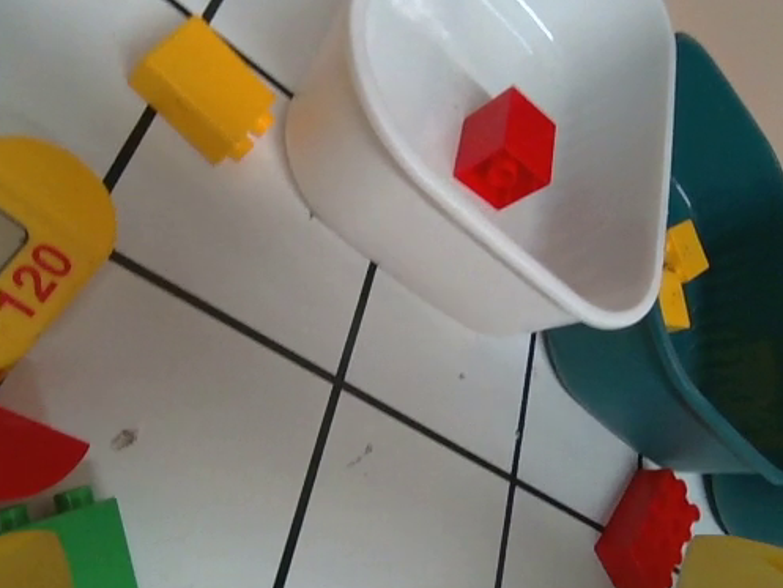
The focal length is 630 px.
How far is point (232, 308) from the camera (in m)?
0.21
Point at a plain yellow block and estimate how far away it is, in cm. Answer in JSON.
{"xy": [197, 82], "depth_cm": 20.3}
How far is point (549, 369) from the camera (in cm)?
31.0
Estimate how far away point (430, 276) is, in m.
0.24
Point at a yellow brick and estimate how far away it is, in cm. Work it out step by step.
Position in the image: (684, 251)
Edges: (672, 227), (692, 278)
Span in pixels = √((692 - 672)² + (278 - 227)²) = 55 px
Physical span ≈ 3.2 cm
Distance = focal length × physical span / span in pixels = 630 × 3.2 / 55 = 36.7 cm
